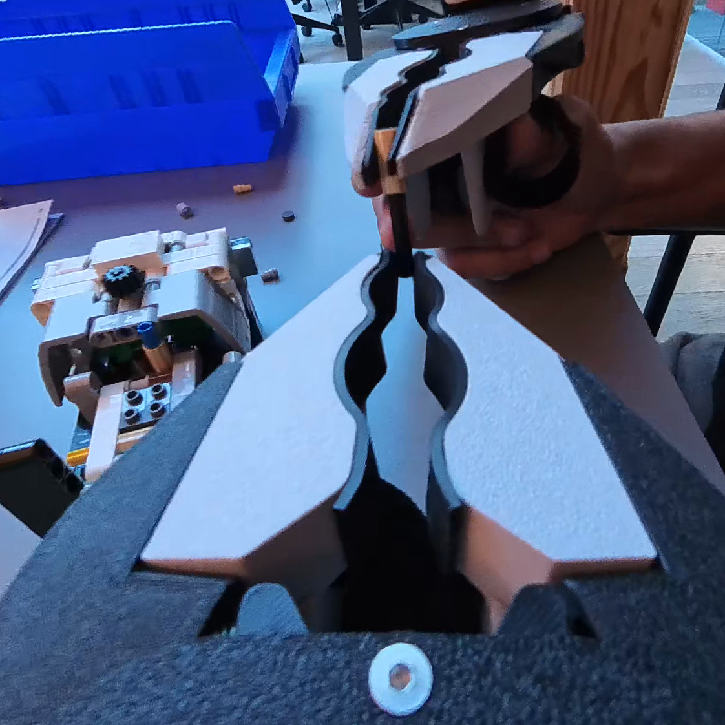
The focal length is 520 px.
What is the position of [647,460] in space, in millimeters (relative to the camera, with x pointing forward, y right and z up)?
(75, 43, -14)

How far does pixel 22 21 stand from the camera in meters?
0.501

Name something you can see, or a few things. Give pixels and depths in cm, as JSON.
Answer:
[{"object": "tan sleeve", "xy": [386, 160], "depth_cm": 12.6}, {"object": "thin black axle", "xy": [399, 227], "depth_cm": 13.4}, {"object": "black beam", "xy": [24, 479], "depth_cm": 14.9}, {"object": "blue bin", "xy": [58, 86], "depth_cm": 35.9}]

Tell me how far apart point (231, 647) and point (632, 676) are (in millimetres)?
39

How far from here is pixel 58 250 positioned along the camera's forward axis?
0.350m

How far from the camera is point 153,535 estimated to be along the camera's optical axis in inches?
2.83

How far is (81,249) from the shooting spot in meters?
0.347

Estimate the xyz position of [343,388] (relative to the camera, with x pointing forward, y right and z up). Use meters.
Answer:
(0.092, -0.003, -0.004)

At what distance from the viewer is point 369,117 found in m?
0.140

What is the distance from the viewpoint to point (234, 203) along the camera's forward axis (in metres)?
0.368

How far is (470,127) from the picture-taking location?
0.135 meters

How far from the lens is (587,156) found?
236mm
